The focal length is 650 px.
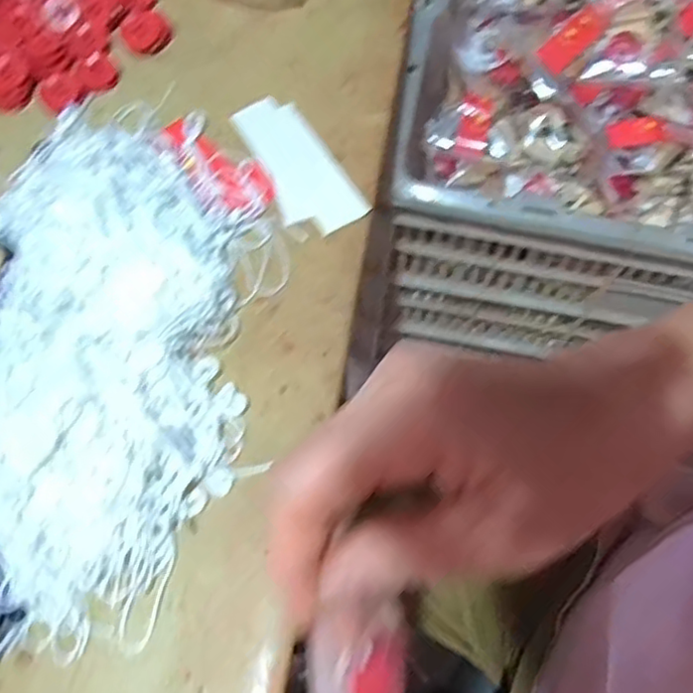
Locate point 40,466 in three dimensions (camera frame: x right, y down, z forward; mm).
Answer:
(-142, 56, 300)

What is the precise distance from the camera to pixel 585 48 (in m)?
0.56

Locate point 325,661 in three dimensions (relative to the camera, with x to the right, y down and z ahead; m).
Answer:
(-0.007, 0.096, 0.197)

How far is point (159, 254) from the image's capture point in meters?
0.35

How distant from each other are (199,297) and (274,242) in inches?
2.34

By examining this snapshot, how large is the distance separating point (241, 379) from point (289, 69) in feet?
0.73

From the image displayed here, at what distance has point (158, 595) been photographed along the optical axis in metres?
0.30

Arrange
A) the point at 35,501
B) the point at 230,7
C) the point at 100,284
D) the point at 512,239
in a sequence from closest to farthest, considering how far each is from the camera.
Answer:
the point at 35,501 < the point at 100,284 < the point at 230,7 < the point at 512,239

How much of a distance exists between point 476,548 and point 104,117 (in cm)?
36.3

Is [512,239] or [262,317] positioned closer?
[262,317]

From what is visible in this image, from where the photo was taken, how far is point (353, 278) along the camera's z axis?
36.8cm

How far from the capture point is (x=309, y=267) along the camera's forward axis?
370 mm

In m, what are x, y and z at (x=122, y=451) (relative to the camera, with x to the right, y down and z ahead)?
(-0.106, 0.049, 0.305)

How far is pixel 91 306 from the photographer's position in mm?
329

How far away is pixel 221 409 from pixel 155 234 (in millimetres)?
102

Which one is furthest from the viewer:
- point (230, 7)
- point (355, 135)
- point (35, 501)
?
point (230, 7)

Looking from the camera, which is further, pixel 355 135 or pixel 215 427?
pixel 355 135

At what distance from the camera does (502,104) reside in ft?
1.98

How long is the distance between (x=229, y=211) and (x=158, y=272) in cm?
6.4

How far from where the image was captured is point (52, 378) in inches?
12.24

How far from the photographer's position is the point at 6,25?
43.9 centimetres

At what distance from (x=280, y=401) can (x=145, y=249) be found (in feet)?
0.36

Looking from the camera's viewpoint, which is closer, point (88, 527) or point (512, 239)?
point (88, 527)
